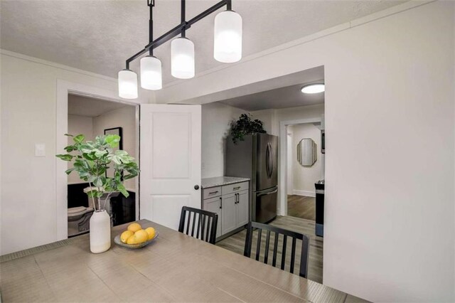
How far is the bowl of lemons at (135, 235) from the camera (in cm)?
130.7
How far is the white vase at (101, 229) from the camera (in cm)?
126.2
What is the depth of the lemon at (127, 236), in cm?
131.4
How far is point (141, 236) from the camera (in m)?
1.28
